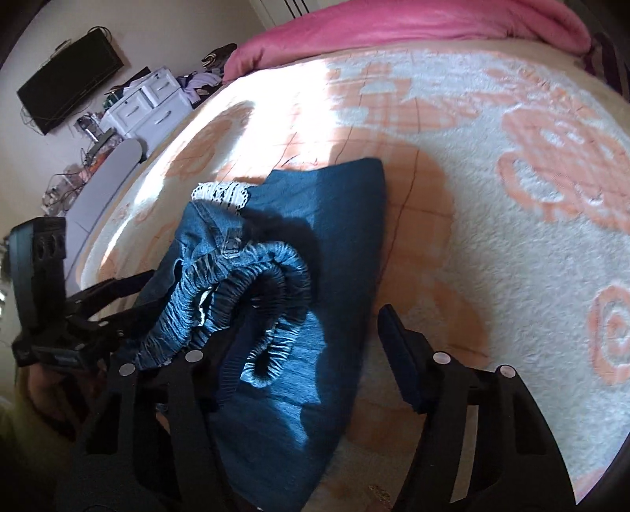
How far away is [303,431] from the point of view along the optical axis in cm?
9.4

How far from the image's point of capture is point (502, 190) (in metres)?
0.138

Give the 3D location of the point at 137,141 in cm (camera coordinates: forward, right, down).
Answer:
(106.2, -107.7, -66.2)

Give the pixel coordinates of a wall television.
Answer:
(66, 82)

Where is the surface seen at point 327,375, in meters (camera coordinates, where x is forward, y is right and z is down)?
(0.107, 0.006, 0.061)

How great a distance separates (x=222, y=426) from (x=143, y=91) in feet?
5.910

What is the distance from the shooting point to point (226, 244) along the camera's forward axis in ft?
0.409

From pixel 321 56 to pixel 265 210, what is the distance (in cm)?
69.4

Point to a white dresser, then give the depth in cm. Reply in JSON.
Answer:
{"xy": [145, 102], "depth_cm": 106.0}

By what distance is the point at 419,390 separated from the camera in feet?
0.200

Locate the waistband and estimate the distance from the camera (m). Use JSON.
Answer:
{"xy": [252, 291], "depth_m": 0.119}

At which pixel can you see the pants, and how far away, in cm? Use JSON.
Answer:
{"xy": [315, 275], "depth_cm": 13.5}

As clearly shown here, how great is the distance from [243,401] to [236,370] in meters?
0.049

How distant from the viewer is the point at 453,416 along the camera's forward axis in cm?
4.5

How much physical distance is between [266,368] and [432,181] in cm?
17.3

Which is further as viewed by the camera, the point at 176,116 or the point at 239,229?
the point at 176,116

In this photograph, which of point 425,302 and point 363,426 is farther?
point 425,302

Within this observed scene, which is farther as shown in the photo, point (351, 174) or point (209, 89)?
point (209, 89)

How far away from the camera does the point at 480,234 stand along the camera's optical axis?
12.9cm

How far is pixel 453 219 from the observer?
0.144 metres

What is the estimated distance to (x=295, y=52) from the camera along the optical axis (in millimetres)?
602
